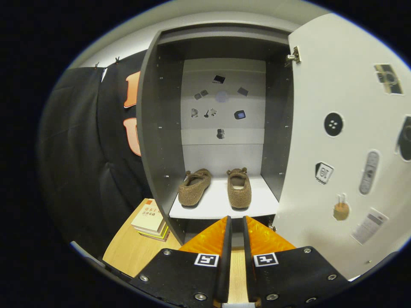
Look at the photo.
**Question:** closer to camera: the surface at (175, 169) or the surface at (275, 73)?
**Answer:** That would be the surface at (275, 73).

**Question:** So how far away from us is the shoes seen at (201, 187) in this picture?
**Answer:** 43.6 cm from the camera.

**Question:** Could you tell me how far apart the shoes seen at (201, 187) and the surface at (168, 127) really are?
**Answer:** 24.6 cm or so.

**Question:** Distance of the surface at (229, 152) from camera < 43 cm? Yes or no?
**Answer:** No

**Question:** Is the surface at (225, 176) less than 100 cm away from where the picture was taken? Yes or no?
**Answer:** Yes

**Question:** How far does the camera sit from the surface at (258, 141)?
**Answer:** About 56.8 cm.

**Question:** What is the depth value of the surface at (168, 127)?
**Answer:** Looks like 44.9 cm.

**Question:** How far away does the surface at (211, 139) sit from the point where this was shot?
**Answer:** Close to 59.1 cm.

